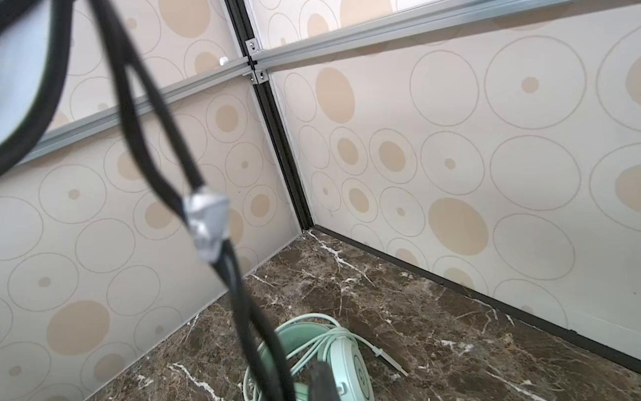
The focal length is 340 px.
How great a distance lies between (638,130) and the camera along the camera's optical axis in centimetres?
35.6

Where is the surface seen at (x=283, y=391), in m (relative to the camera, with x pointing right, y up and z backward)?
(-0.009, -0.042, -0.081)

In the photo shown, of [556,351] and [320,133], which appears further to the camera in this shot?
[320,133]

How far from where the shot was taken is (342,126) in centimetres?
67.7

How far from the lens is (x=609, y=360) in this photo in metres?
0.454

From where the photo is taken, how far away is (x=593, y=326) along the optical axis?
0.489 m

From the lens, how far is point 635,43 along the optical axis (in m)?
0.325

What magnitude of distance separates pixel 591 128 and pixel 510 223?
168mm

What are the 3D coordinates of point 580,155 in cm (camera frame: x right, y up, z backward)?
(29.9, 4.9, -40.5)

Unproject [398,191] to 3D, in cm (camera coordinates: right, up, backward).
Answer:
(14.6, 1.6, -65.0)

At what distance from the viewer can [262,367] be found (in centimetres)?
8.5

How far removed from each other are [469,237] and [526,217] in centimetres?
10.2

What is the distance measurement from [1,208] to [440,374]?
2.406 feet

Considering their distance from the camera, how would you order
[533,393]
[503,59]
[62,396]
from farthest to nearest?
[62,396], [533,393], [503,59]

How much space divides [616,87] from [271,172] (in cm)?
66.8

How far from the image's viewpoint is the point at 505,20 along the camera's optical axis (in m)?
0.388

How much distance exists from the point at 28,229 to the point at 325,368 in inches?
27.26

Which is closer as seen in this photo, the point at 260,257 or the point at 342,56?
the point at 342,56

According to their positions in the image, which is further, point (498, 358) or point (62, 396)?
point (62, 396)

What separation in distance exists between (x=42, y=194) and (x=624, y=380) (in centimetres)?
88.4

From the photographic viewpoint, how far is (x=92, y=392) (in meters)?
0.677

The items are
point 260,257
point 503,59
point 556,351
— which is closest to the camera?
point 503,59

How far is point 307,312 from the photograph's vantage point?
649 millimetres
